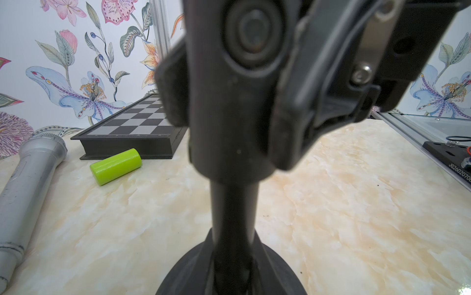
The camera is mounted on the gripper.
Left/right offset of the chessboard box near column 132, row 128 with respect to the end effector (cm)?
left 19
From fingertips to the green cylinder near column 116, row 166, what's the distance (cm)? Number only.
21
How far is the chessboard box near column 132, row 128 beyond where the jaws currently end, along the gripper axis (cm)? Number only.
22
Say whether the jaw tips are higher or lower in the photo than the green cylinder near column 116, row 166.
lower
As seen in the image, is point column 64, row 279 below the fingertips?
yes
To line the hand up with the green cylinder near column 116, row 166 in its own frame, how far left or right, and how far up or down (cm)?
left 16, down 4
